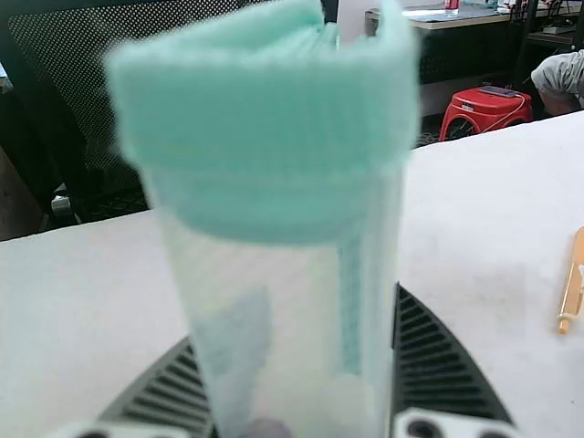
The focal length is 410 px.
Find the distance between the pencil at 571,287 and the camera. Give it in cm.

27.8 cm

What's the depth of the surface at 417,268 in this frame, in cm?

32.0 cm

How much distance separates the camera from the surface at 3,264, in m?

0.426 m

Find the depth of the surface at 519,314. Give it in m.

0.269 m

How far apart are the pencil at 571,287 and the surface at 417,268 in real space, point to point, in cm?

10.1 cm

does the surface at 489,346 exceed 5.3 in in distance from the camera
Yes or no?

Yes

